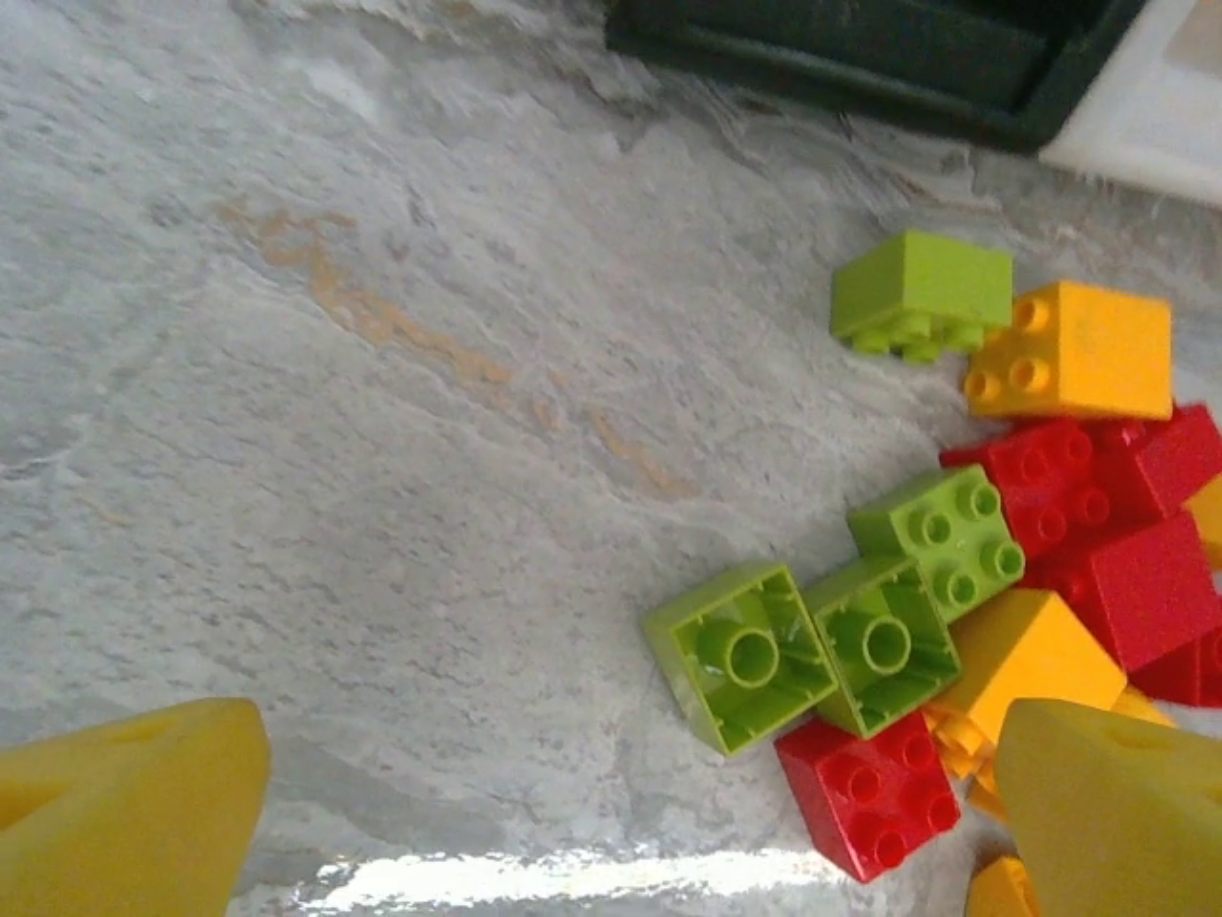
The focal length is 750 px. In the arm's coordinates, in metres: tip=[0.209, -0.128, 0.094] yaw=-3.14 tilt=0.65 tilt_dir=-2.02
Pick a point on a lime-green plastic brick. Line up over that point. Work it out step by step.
Lime-green plastic brick: at (736, 648)
Where the gripper would land: (517, 658)
Gap right in the image ≈ 0.049 m
Gap up in the image ≈ 0.002 m
Image right, in the arm's axes = (cos(yaw), sin(yaw)) = (cos(-3.14), sin(-3.14)) = (-1.000, -0.002)
Image up, in the arm's axes = (-sin(yaw), cos(yaw)) = (0.002, -1.000)
Move = gap right · image right + gap up · image up = 0.049 · (-1.000, -0.002) + 0.002 · (0.002, -1.000) = (-0.049, -0.002) m
New position = tip + move = (0.209, -0.128) + (-0.049, -0.002) = (0.160, -0.130) m
Distance to move = √((-0.049)² + (-0.002)²) = 0.049 m
Lined up already (within 0.02 m)? 0.049 ≥ 0.02, so no
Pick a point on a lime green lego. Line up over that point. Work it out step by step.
Lime green lego: at (944, 520)
Where the gripper would land: (517, 658)
Gap right in the image ≈ 0.100 m
Gap up in the image ≈ 0.032 m
Image right, in the arm's axes = (cos(yaw), sin(yaw)) = (cos(-3.14), sin(-3.14)) = (-1.000, -0.002)
Image up, in the arm's axes = (-sin(yaw), cos(yaw)) = (0.002, -1.000)
Move = gap right · image right + gap up · image up = 0.100 · (-1.000, -0.002) + 0.032 · (0.002, -1.000) = (-0.100, -0.032) m
New position = tip + move = (0.209, -0.128) + (-0.100, -0.032) = (0.109, -0.160) m
Distance to move = √((-0.100)² + (-0.032)²) = 0.105 m
Lined up already (within 0.02 m)? 0.105 ≥ 0.02, so no
